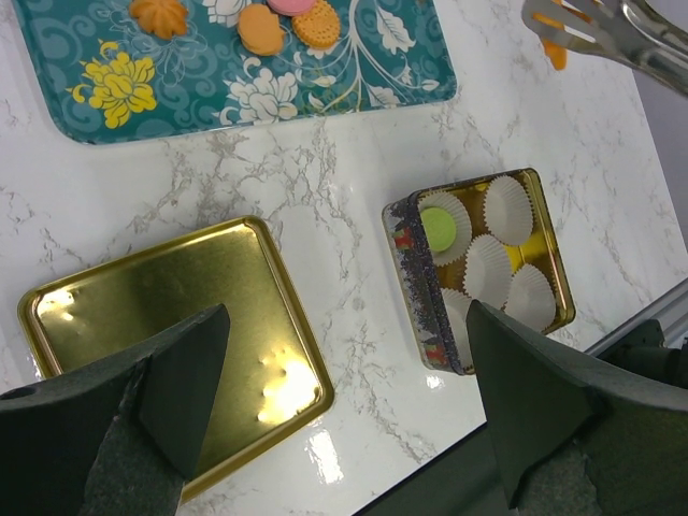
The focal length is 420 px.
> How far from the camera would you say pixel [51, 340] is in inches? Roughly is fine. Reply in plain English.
Estimated at 11 inches.
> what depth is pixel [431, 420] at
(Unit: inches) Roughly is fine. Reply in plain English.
Estimated at 16 inches.
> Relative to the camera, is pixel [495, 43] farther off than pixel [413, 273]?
Yes
